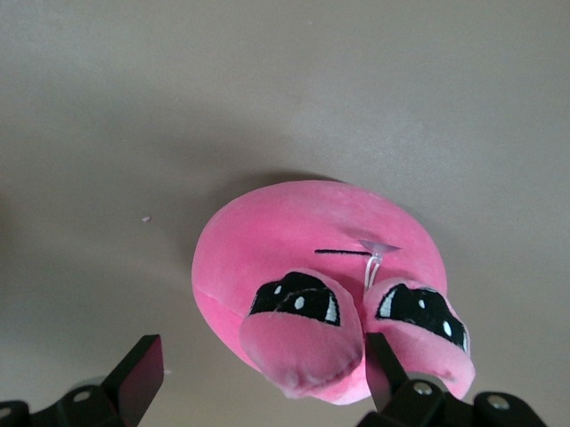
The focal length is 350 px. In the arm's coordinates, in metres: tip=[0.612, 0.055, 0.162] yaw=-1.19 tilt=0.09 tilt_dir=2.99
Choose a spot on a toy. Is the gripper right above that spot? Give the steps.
Toy: at (307, 266)
Where the gripper would land: (264, 340)
Gap right in the picture ≈ 0.022 m
Gap up in the picture ≈ 0.027 m
Picture right, in the arm's axes = (cos(yaw), sin(yaw)) = (cos(-1.19), sin(-1.19)) = (0.372, -0.928)
Picture up, in the arm's axes = (-sin(yaw), cos(yaw)) = (0.928, 0.372)
Move = gap right × picture right + gap up × picture up = 0.022 × (0.372, -0.928) + 0.027 × (0.928, 0.372) = (0.033, -0.010) m
Goal = tip + move = (0.612, 0.055) + (0.033, -0.010) = (0.645, 0.045) m
Length of the move = √(0.033² + (-0.010)²) = 0.034 m
Lined up (within 0.02 m)? 0.034 ≥ 0.02, so no
